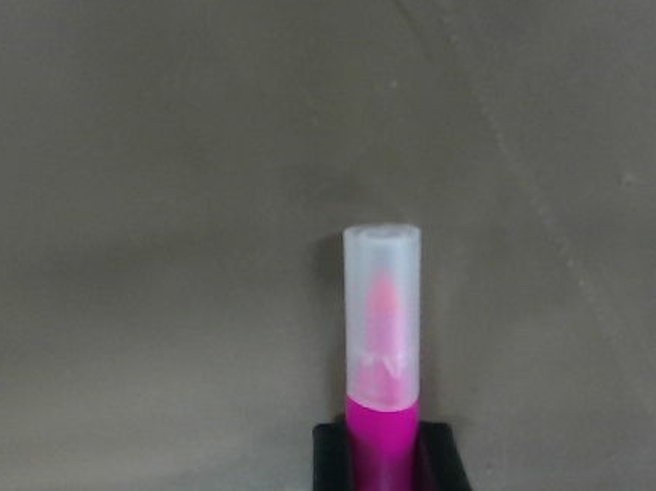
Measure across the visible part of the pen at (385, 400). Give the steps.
Physical size ≈ 1.4 cm
Edge pixels: (347, 400), (417, 400)
Apparent size = 417 - 347 = 70 px
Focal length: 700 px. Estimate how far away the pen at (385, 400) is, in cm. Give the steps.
Distance from the camera = focal length × physical size / apparent size = 700 × 1.4 / 70 = 14.0 cm
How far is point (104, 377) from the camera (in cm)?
16.2
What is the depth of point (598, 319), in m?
0.147
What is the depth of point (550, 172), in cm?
14.1
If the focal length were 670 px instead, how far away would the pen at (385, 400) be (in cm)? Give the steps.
Distance from the camera = focal length × physical size / apparent size = 670 × 1.4 / 70 = 13.4 cm
